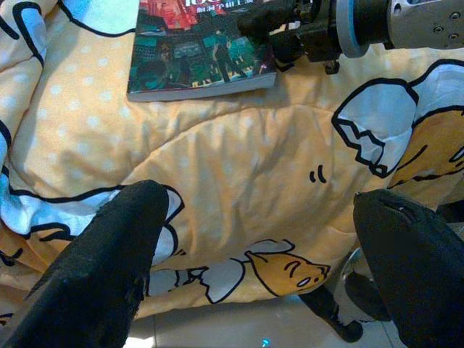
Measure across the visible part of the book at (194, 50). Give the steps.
True span: about 14.1 cm
Edges: (133, 50), (271, 50)
Span in the image = 271 - 133 = 138 px
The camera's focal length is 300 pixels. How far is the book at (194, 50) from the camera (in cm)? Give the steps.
Depth = focal length * true span / span in the image = 300 * 14.1 / 138 = 30.7 cm
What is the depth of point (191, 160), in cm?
29.6
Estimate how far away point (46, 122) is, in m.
0.271
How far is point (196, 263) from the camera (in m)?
0.414
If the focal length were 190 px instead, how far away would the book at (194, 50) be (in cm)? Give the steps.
Depth = focal length * true span / span in the image = 190 * 14.1 / 138 = 19.4 cm
